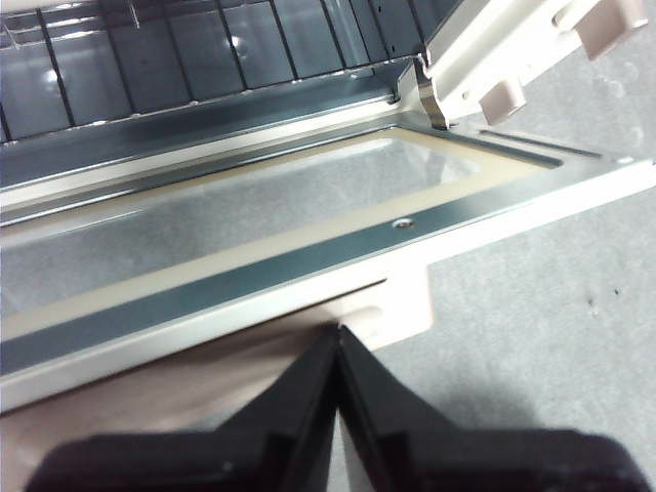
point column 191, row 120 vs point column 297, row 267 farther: point column 191, row 120
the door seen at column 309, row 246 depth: 5.2 inches
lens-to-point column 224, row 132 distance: 10.7 inches
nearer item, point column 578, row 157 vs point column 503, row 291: point column 578, row 157
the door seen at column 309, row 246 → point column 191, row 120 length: 6.9 inches
